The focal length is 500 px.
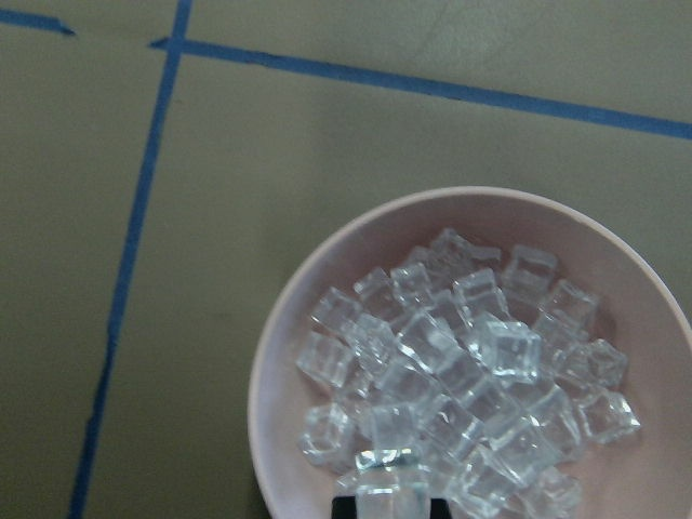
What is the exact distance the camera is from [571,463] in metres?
0.264

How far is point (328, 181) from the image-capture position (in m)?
0.332

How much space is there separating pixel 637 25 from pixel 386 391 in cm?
28.6

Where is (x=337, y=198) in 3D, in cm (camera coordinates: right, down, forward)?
(-0.6, -3.9, 33.1)

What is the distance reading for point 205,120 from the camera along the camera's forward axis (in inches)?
13.45

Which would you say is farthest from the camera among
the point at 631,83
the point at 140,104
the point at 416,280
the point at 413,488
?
the point at 140,104

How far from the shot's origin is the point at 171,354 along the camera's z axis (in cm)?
33.2

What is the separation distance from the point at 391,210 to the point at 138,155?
0.677 ft

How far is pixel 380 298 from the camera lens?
0.902 ft

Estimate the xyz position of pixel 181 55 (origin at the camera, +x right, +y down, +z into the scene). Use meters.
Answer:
(-0.115, -0.140, 0.346)

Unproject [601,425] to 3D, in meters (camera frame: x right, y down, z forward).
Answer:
(0.130, 0.086, 0.256)

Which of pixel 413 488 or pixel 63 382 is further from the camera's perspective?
pixel 63 382

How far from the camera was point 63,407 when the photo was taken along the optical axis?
1.099ft

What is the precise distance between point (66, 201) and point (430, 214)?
0.256 m

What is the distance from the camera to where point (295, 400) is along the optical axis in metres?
0.271

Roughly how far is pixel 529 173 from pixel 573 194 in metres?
0.031

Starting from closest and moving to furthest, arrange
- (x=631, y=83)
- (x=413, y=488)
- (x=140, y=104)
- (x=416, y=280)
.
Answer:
(x=413, y=488) < (x=416, y=280) < (x=631, y=83) < (x=140, y=104)

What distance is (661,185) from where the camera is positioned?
1.040 ft

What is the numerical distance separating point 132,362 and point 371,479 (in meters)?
0.239

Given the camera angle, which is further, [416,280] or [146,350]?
[146,350]

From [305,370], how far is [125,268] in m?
0.152

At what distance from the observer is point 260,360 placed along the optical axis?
0.225 meters
